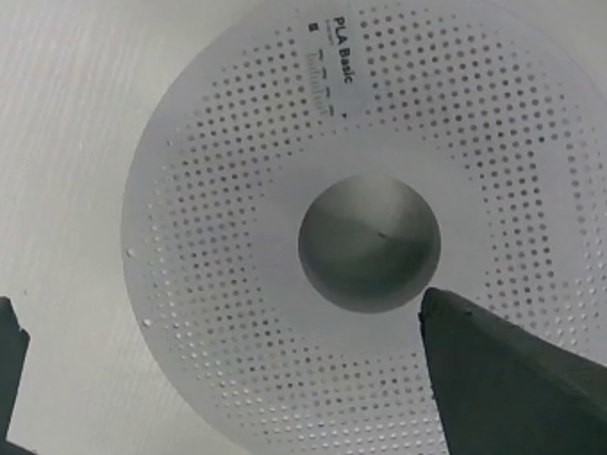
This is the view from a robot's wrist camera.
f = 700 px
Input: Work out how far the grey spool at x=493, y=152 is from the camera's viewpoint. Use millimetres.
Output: About 265 mm.
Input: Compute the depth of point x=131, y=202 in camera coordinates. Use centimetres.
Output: About 27.3 cm.
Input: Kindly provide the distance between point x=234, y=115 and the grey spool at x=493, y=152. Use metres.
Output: About 0.097 m.
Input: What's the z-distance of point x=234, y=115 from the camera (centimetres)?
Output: About 26.7 cm.
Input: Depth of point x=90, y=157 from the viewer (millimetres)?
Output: About 338 mm.
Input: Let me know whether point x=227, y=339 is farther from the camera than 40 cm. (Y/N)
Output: N.
